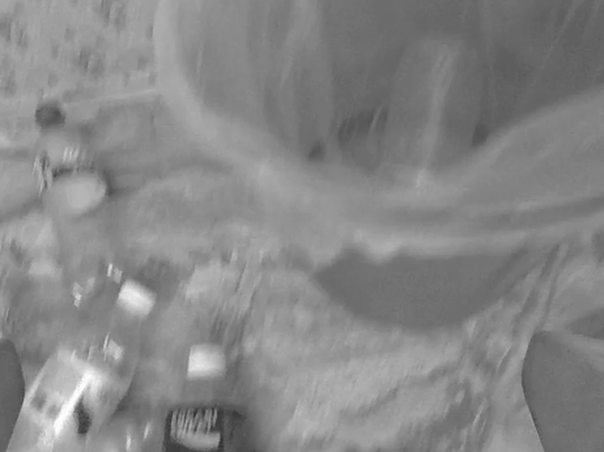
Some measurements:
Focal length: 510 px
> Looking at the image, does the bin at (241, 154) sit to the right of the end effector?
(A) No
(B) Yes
A
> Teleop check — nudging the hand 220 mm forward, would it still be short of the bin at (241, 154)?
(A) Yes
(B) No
B
